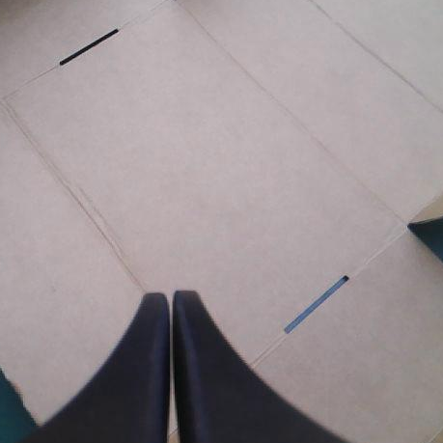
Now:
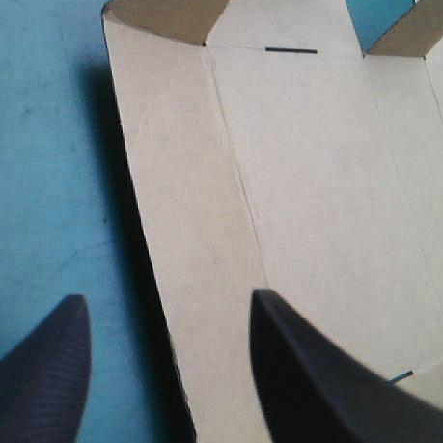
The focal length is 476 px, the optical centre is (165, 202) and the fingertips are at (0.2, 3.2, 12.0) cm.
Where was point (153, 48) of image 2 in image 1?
out of view
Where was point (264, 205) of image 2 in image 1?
[107, 204]
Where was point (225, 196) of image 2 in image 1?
[55, 220]
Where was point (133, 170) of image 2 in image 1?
out of view
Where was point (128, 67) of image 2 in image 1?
out of view
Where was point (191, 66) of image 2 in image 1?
out of view
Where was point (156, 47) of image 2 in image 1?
out of view
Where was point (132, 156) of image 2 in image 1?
out of view
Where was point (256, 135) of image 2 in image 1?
[76, 146]
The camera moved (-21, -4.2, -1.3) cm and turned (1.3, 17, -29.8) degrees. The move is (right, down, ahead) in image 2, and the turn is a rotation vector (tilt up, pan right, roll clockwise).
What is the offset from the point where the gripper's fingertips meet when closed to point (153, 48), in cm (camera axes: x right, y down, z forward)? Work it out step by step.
Same point in image 1: out of view, so can't triangulate
Estimated depth ≈ 31.4 cm
Right of the camera = (x - centre x) × depth / focal length = (153 - 165) × 31.4 / 476 = -0.8 cm
Down from the camera = (y - centre y) × depth / focal length = (48 - 202) × 31.4 / 476 = -10.2 cm
Offset = (right, down, depth) - fingertips = (-0.8, -10.2, 31.4) - (0.2, 3.2, 12.0) = (-1.0, -13.4, 19.4) cm
Between the fingers? no
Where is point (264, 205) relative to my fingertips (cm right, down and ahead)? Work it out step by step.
Same point in image 1: (107, 204)
Lens distortion: small
Corrected for the turn = (107, 204) rotated by (-1.3, -17, 29.8) degrees = (-35, 145)
Shift in x = -35 - 264 = -299 px
Pixels from centre = -35 - 165 = -200 px
Depth = (focal length × move right - pixels from centre × move ahead) / shift = (476 × (-21) - (-200) × (-1.3)) / (-299) = (-9996 - 260) / (-299) = -10256 / (-299) = 34.3 cm
Right of the camera = (x - centre x) × depth / focal length = (264 - 165) × 34.3 / 476 = 7.1 cm
Down from the camera = (y - centre y) × depth / focal length = (205 - 202) × 34.3 / 476 = 0.2 cm
Offset = (right, down, depth) - fingertips = (7.1, 0.2, 34.3) - (0.2, 3.2, 12.0) = (6.9, -3.0, 22.3) cm
Between the fingers? no
